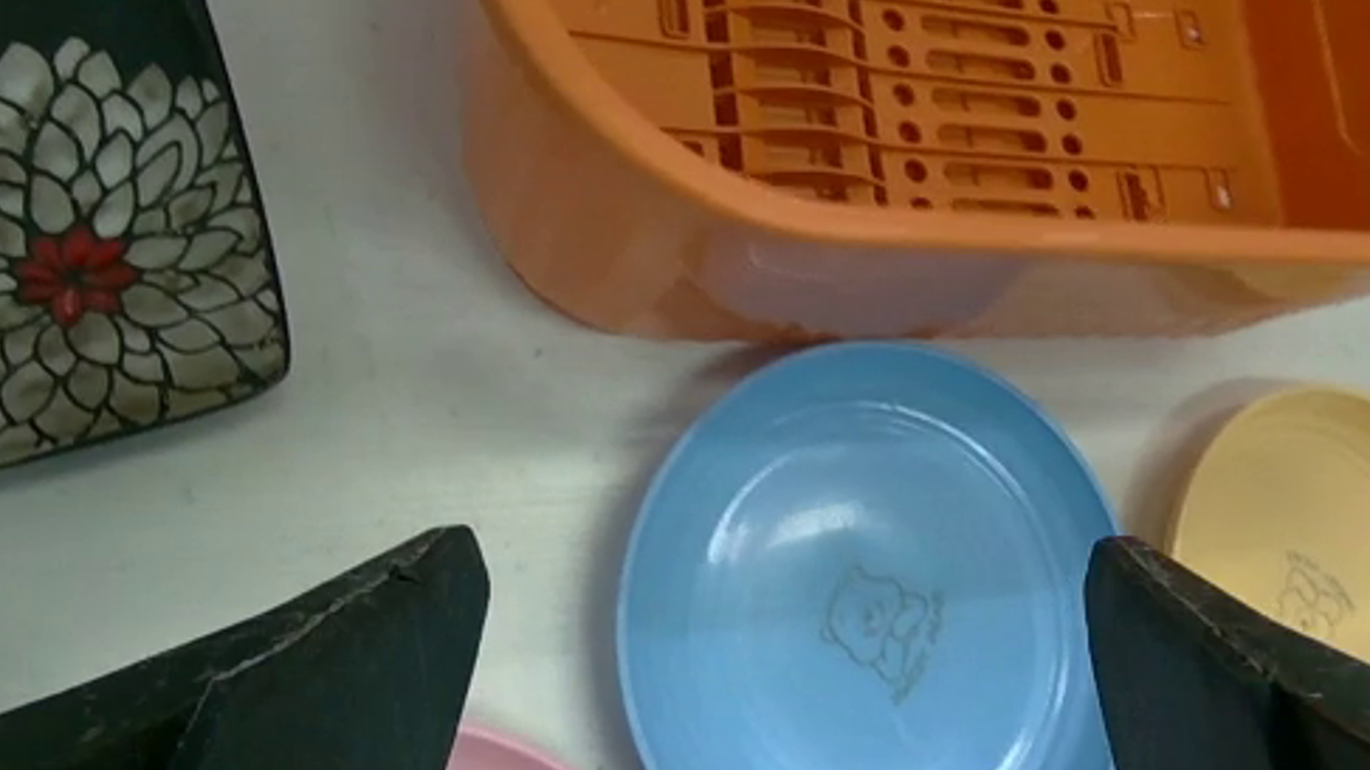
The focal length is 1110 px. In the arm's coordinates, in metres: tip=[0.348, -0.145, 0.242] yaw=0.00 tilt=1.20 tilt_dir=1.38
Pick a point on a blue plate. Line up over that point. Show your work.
Blue plate: pixel (866, 621)
Going straight down, the gripper lands at: (500, 658)
Error right in the picture ≈ 0.126 m
Error up in the picture ≈ 0.017 m
Picture right, in the arm's axes = (cos(yaw), sin(yaw)) = (cos(0.00), sin(0.00)) = (1.000, 0.000)
Picture up, in the arm's axes = (-sin(yaw), cos(yaw)) = (0.000, 1.000)
Move = error right × picture right + error up × picture up = 0.126 × (1.000, 0.000) + 0.017 × (0.000, 1.000) = (0.126, 0.017) m
Target = tip + move = (0.348, -0.145) + (0.126, 0.017) = (0.474, -0.128) m
Length of the move = √(0.126² + 0.017²) = 0.127 m
Lined up already (within 0.02 m)? 0.127 ≥ 0.02, so no
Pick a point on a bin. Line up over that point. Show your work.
Bin: pixel (1066, 26)
Going straight down, the gripper lands at: (500, 658)
Error right in the picture ≈ 0.209 m
Error up in the picture ≈ 0.270 m
Picture right, in the arm's axes = (cos(yaw), sin(yaw)) = (cos(0.00), sin(0.00)) = (1.000, 0.000)
Picture up, in the arm's axes = (-sin(yaw), cos(yaw)) = (0.000, 1.000)
Move = error right × picture right + error up × picture up = 0.209 × (1.000, 0.000) + 0.270 × (0.000, 1.000) = (0.209, 0.270) m
Target = tip + move = (0.348, -0.145) + (0.209, 0.270) = (0.557, 0.125) m
Length of the move = √(0.209² + 0.270²) = 0.341 m
Lined up already (within 0.02 m)? 0.341 ≥ 0.02, so no
